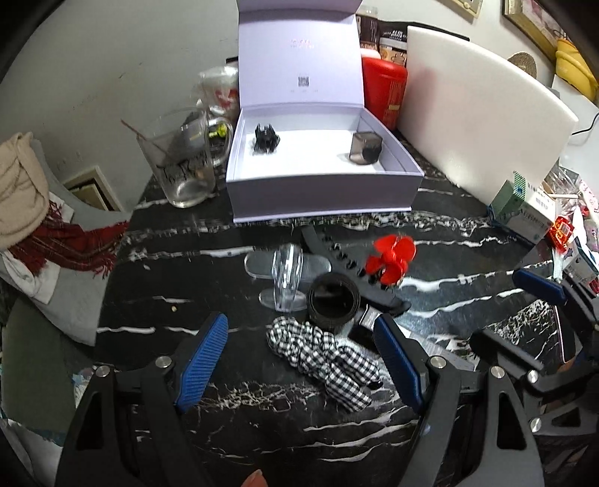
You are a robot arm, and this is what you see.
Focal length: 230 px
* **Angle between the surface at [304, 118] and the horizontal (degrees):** 86
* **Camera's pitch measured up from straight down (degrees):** 37
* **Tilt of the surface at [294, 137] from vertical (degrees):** 88
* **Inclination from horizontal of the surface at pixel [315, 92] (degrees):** 63
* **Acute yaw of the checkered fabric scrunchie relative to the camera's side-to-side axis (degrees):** 40
